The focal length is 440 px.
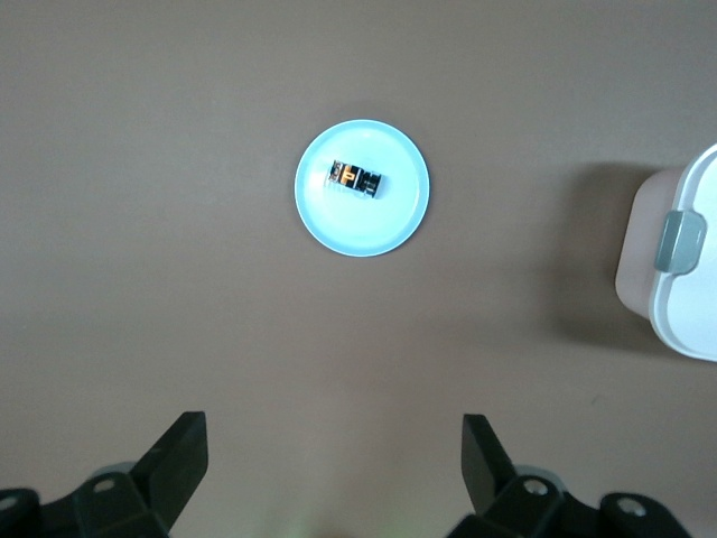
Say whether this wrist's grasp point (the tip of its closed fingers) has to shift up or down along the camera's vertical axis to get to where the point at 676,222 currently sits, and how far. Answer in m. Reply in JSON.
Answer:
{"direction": "up", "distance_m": 0.116}

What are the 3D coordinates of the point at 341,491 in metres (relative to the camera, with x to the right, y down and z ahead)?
(-0.033, 0.343, 0.681)

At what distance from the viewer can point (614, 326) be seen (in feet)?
2.026

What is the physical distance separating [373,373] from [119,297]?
15.87 inches

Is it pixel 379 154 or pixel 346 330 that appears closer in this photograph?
pixel 379 154

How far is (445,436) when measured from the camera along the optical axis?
65.7 cm

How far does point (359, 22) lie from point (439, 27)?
108mm

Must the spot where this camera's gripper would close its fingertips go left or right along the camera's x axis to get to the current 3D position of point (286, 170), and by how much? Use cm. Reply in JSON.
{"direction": "left", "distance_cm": 9.7}

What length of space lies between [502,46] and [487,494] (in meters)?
0.602

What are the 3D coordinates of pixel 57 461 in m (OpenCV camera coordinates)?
(-0.498, 0.307, 0.704)

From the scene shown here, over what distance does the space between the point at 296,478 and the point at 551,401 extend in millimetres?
409

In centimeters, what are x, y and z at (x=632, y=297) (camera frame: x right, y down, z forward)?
(34.6, 3.0, 55.2)

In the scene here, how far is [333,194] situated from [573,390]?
17.76 inches

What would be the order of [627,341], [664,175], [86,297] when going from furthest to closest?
[86,297], [627,341], [664,175]

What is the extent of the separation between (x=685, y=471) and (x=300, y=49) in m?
0.826

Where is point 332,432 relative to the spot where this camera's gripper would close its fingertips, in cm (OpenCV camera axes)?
(-3.6, 18.1, 50.3)

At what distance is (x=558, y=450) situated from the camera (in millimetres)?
649

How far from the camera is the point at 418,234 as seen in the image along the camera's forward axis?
2.022ft

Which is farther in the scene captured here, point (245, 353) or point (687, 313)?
point (245, 353)

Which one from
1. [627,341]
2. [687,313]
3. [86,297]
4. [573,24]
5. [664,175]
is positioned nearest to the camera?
[687,313]

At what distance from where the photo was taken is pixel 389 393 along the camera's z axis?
2.142 feet

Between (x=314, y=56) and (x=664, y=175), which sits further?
(x=314, y=56)

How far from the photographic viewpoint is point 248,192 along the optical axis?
62.2cm

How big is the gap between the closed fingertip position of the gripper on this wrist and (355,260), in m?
0.470

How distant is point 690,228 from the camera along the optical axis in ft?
1.456

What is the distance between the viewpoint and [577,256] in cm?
60.7

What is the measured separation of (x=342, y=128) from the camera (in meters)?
0.587
